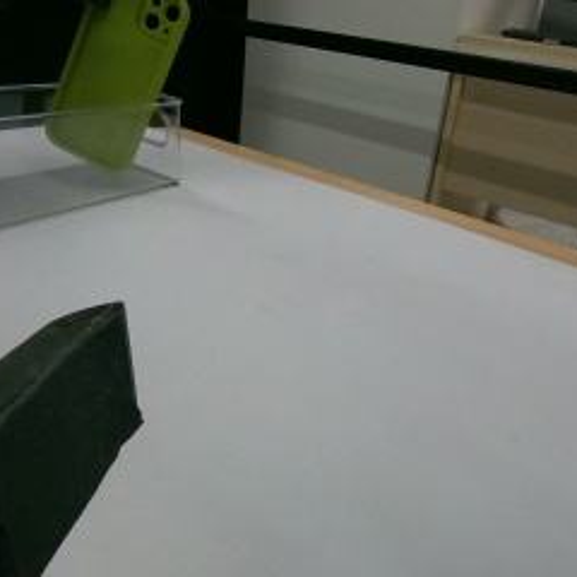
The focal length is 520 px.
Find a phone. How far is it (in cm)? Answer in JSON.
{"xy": [128, 39], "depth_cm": 41.4}
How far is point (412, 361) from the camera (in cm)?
27.4
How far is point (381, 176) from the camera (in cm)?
164.3
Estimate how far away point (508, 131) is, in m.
1.41
